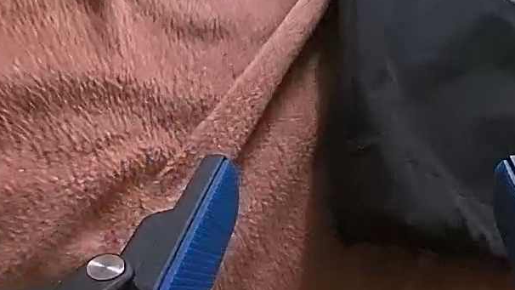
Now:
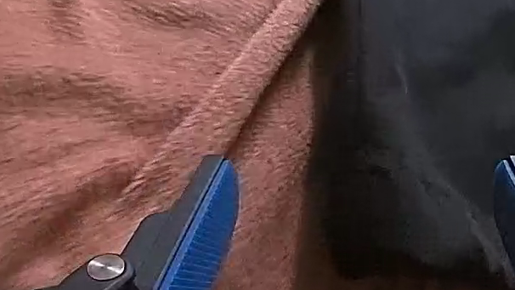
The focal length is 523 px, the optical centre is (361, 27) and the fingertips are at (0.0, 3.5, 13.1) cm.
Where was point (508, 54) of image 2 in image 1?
[495, 55]
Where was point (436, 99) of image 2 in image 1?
[428, 95]
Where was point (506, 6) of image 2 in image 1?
[490, 12]
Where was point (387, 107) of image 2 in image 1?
[380, 100]
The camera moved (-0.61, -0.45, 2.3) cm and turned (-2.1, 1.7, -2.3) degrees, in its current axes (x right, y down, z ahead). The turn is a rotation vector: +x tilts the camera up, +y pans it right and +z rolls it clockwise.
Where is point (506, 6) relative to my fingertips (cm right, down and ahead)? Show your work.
Same point in image 1: (490, 12)
Lens distortion: small
Corrected for the turn = (490, 12) rotated by (2.1, -1.7, 2.3) degrees = (475, -2)
Shift in x = 475 - 506 = -31 px
Pixels from centre = 475 - 361 = 114 px
Depth = (focal length · move right - pixels from centre · move ahead) / shift = (523 · (-0.61) - 114 · 2.3) / (-31) = (-319.03 - 262.2) / (-31) = -581.23 / (-31) = 18.7 cm
Right of the camera = (x - centre x) · depth / focal length = (506 - 361) · 18.7 / 523 = 5.2 cm
Down from the camera = (y - centre y) · depth / focal length = (6 - 27) · 18.7 / 523 = -0.8 cm
Offset = (right, down, depth) - fingertips = (5.2, -0.8, 18.7) - (0.0, 3.5, 13.1) = (5.2, -4.3, 5.6) cm
Between the fingers? no
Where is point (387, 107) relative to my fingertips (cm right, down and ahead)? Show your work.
Same point in image 1: (380, 100)
Lens distortion: small
Corrected for the turn = (380, 100) rotated by (2.1, -1.7, 2.3) degrees = (362, 81)
Shift in y = 81 - 107 = -26 px
Pixels from centre = 81 - 27 = 54 px
Depth = (focal length · move down - pixels from centre · move ahead) / shift = (523 · (-0.45) - 54 · 2.3) / (-26) = (-235.35 - 124.2) / (-26) = -359.55 / (-26) = 13.8 cm
Right of the camera = (x - centre x) · depth / focal length = (387 - 361) · 13.8 / 523 = 0.7 cm
Down from the camera = (y - centre y) · depth / focal length = (107 - 27) · 13.8 / 523 = 2.1 cm
Offset = (right, down, depth) - fingertips = (0.7, 2.1, 13.8) - (0.0, 3.5, 13.1) = (0.7, -1.4, 0.7) cm
Between the fingers? maybe
